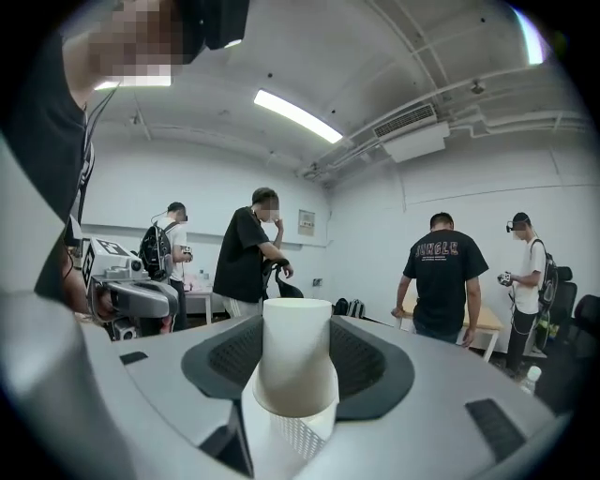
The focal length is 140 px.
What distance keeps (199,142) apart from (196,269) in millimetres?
2292

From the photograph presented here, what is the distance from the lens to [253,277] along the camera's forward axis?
98.1 centimetres

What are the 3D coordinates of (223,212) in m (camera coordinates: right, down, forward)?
(-1.283, -0.588, 2.306)

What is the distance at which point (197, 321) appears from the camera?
1.932 meters

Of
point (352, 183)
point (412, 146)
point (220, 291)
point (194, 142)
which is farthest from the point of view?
point (352, 183)

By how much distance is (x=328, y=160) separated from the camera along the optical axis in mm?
2739

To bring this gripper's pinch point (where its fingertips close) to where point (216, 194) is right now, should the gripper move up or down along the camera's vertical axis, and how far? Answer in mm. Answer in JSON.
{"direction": "up", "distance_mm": 952}

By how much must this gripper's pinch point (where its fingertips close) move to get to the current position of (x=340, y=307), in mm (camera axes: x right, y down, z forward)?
(925, 1220, 2633)

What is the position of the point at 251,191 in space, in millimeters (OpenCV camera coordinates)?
(-860, -1037, 2560)

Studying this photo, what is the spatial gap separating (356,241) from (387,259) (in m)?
0.773

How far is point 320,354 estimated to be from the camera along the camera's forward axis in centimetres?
9.6

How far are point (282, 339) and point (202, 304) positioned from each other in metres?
2.781

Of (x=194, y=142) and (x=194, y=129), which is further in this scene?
(x=194, y=142)

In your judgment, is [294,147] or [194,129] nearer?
[194,129]

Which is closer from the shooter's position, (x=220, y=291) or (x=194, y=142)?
(x=220, y=291)

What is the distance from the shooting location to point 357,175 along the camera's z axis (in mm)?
2925

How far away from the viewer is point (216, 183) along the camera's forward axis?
2206mm

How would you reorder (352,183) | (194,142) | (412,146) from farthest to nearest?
(352,183), (194,142), (412,146)

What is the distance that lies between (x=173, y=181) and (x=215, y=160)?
2.670 ft

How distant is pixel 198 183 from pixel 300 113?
1.937 meters

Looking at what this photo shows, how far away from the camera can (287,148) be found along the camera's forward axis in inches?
95.55

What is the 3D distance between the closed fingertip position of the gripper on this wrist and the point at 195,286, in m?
1.877

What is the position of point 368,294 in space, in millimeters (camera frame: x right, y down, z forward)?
(1430, 973, 2548)

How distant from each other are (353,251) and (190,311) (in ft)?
11.084

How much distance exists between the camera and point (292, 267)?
309.9cm

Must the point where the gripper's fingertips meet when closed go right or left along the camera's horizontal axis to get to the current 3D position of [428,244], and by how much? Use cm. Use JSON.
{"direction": "right", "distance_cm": 79.1}

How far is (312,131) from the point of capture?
6.836 ft
